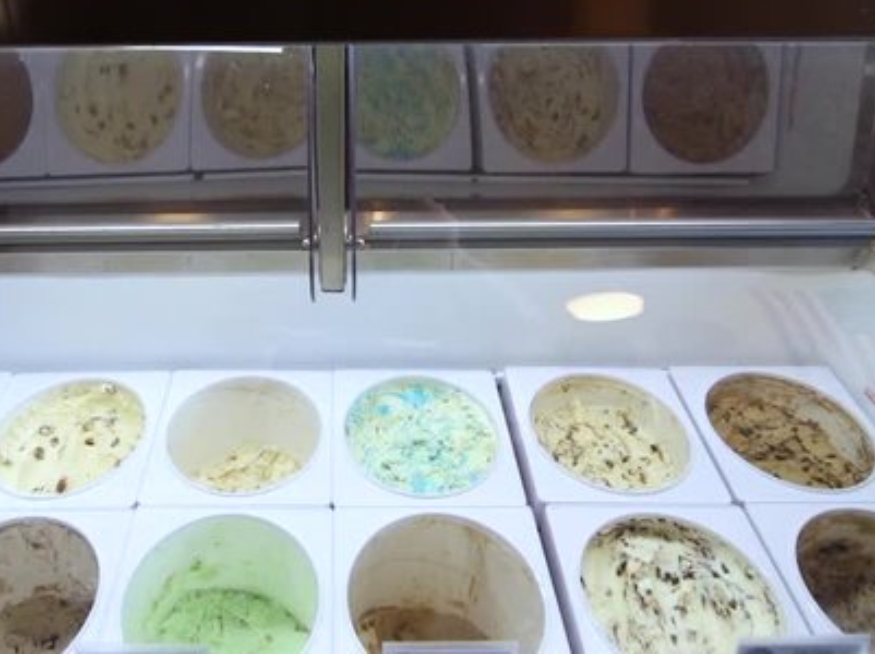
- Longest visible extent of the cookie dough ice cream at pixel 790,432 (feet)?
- 0.8 feet
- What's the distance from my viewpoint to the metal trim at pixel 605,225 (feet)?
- 4.5 feet
